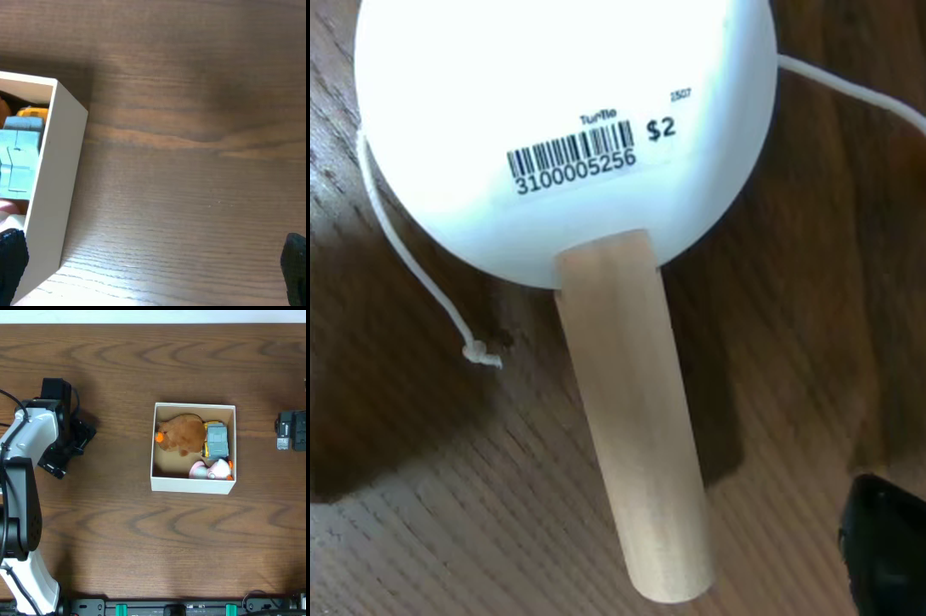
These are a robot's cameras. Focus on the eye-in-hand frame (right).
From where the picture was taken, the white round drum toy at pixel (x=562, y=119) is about 65 millimetres away.
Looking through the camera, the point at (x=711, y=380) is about 97 millimetres away.
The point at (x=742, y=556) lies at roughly 115 millimetres from the camera.
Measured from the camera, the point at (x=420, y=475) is 96 millimetres away.
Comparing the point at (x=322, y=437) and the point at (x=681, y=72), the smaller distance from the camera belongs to the point at (x=681, y=72).
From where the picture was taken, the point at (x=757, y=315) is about 93 millimetres away.
